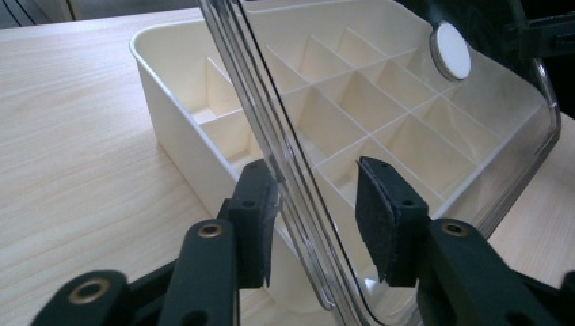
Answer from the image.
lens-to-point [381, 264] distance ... 0.081 metres
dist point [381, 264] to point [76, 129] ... 0.234 metres
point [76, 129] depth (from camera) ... 0.217 metres
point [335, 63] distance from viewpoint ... 0.278 metres
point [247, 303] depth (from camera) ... 0.170 metres
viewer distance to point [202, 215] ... 0.198 metres
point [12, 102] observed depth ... 0.220 metres
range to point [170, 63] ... 0.209 metres
